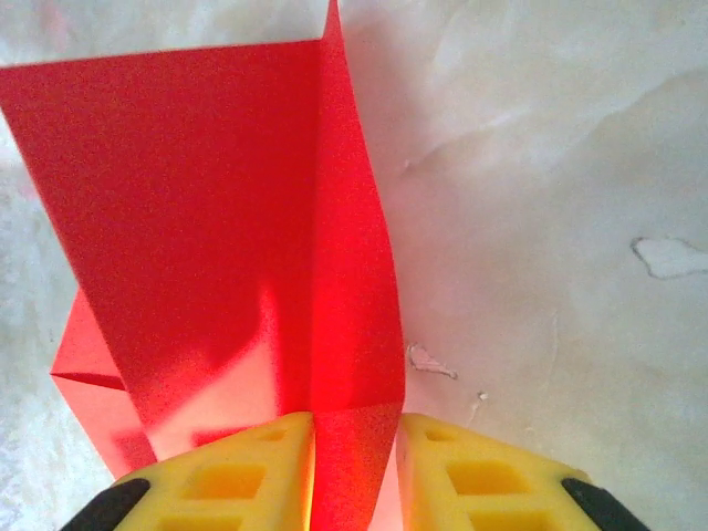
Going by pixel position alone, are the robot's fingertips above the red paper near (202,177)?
No.
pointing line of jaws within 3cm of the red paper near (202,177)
no
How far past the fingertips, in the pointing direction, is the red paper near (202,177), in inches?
Depth-wise, along the approach, the red paper near (202,177) lies in front of the fingers by 1.1in.
